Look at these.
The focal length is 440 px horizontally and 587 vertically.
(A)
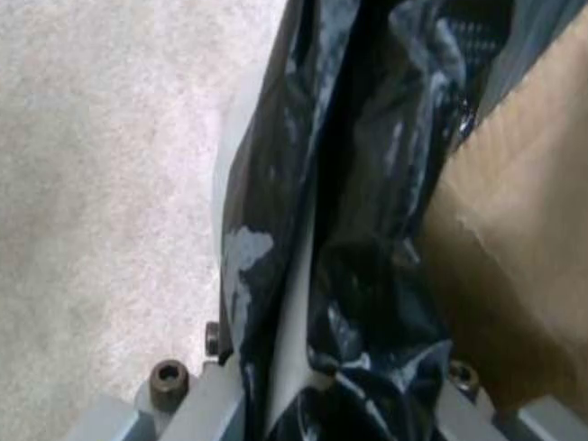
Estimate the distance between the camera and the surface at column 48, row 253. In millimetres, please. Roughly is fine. About 389 mm
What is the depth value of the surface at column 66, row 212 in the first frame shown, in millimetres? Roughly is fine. About 404 mm
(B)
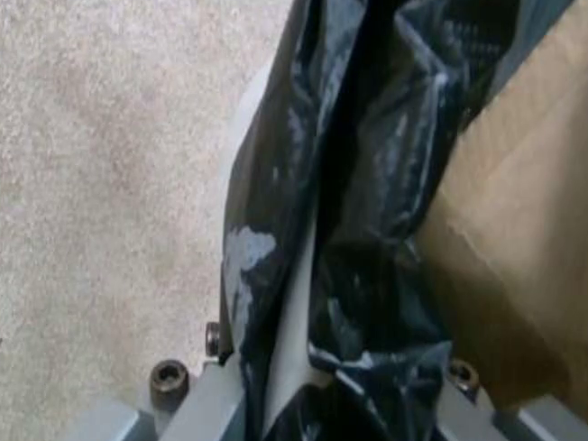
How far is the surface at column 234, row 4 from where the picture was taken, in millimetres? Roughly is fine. About 621 mm
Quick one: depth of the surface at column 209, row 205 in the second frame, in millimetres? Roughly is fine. About 520 mm
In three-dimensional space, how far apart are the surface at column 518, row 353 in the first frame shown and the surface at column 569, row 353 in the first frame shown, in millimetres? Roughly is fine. About 12 mm
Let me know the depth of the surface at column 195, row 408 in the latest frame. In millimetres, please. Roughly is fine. About 89 mm
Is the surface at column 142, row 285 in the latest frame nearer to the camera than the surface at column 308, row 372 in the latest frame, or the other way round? The surface at column 308, row 372 in the latest frame
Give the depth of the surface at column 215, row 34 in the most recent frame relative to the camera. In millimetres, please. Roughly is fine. About 576 mm
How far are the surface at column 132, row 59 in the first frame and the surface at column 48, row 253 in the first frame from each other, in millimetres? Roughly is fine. About 180 mm
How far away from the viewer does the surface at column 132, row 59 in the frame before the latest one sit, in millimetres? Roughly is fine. About 465 mm
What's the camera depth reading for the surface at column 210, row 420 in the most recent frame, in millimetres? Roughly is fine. About 87 mm
